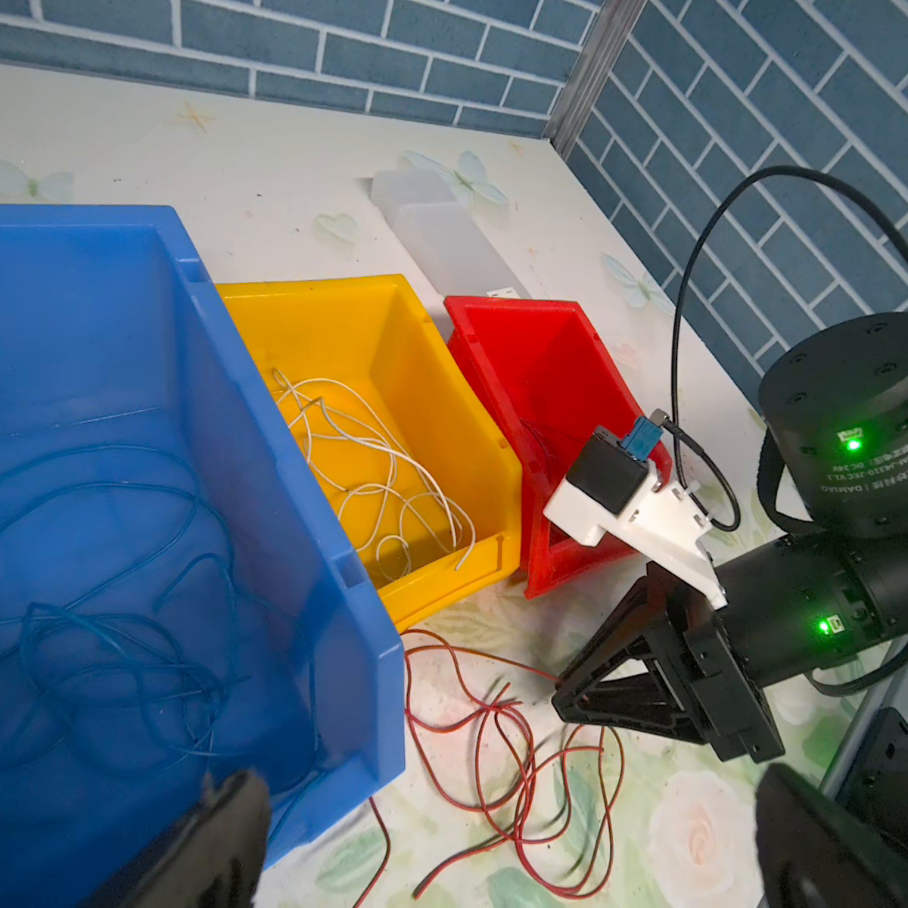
Q1. Looking at this image, would you say the blue plastic bin at 22,354 sits more than 10 cm from the gripper's fingertips in a direct line? Yes or no?
A1. Yes.

Q2. Considering only straight-line distance, is the yellow plastic bin at 355,332 more than 50 cm from the gripper's fingertips? Yes or no?
A2. No.

Q3. I'm trying to figure out the layout here. Is the yellow plastic bin at 355,332 on the left or the right of the red plastic bin at 527,348 in the photo?
A3. left

Q4. depth relative to the camera, the red plastic bin at 527,348 vs the blue plastic bin at 22,354: farther or closer?
A4. farther

